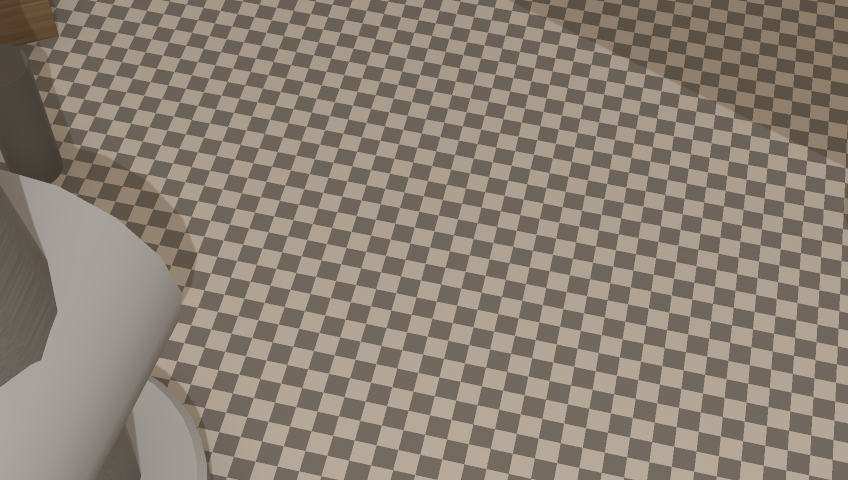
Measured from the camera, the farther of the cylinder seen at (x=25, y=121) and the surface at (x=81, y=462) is the cylinder seen at (x=25, y=121).
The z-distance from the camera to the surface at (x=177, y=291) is 497 mm.
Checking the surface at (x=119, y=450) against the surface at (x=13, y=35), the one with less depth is the surface at (x=119, y=450).
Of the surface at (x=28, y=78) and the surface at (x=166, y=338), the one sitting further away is the surface at (x=28, y=78).
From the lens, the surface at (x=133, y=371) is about 475 mm away.
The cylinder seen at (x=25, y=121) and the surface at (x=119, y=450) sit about 213 mm from each other.
